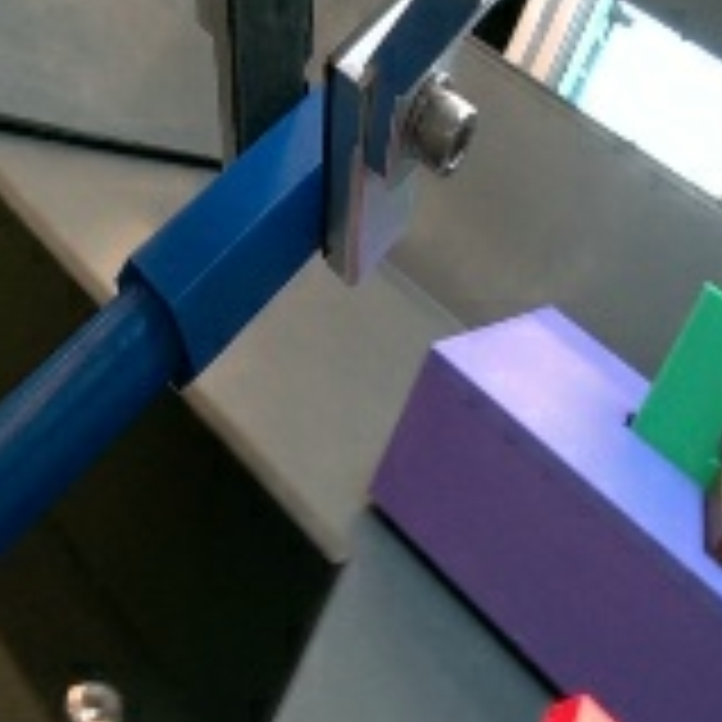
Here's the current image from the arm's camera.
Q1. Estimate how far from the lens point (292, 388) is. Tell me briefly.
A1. Point (292, 388) has a depth from the camera of 31.1 centimeters.

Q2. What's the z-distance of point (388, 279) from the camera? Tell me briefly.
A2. From where the picture was taken, point (388, 279) is about 53.7 centimeters away.

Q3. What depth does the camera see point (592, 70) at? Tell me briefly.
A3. Relative to the camera, point (592, 70) sits at a depth of 336.1 centimeters.

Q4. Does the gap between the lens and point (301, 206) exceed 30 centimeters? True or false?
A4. False

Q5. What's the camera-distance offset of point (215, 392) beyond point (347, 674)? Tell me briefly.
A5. With point (347, 674) set to zero depth, point (215, 392) sits at 7.3 centimeters.

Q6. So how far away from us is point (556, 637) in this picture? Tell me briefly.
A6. Looking through the camera, point (556, 637) is about 24.3 centimeters away.

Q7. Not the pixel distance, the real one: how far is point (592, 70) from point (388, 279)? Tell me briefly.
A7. The distance separating point (592, 70) and point (388, 279) is roughly 315.5 centimeters.

